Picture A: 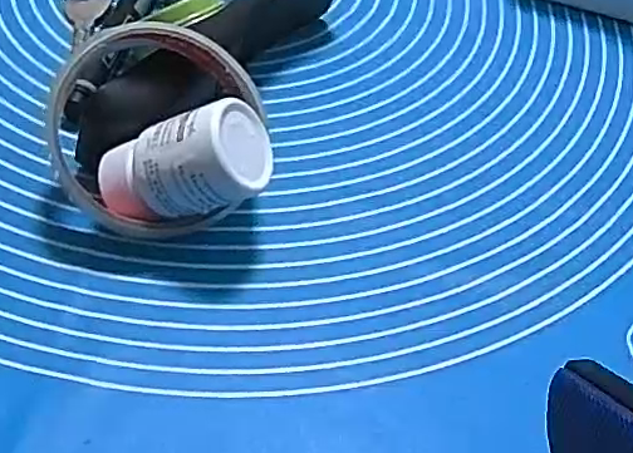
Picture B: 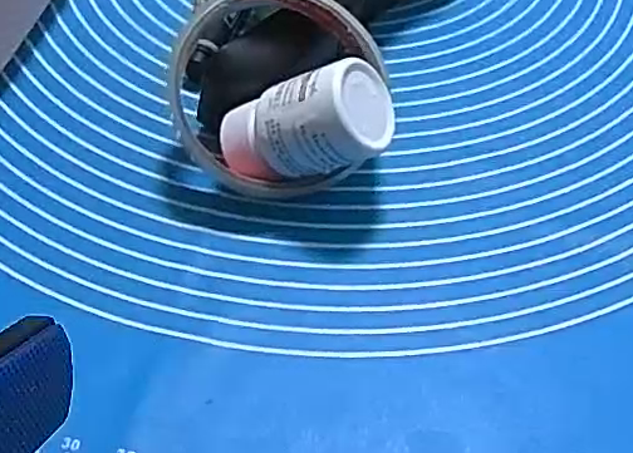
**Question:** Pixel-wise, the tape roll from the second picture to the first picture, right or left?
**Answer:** left

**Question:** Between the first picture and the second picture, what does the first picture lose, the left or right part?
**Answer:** left

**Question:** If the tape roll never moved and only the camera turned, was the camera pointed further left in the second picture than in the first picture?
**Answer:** yes

